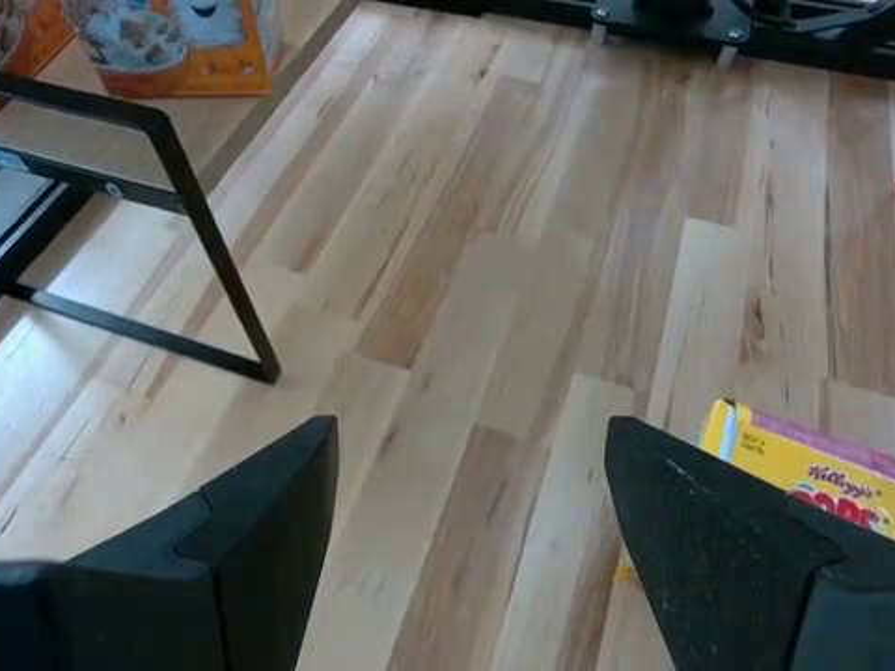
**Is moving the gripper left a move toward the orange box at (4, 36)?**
yes

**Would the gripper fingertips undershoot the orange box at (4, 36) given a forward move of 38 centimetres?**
no

